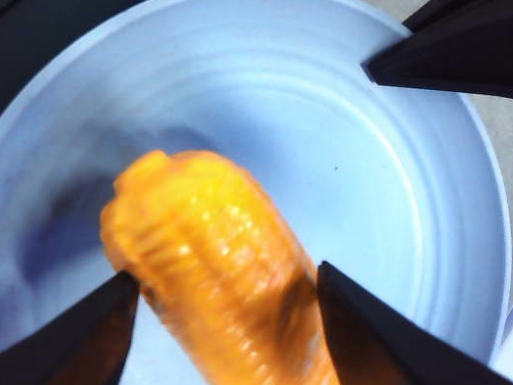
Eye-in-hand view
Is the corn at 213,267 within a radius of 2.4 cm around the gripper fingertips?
Yes.
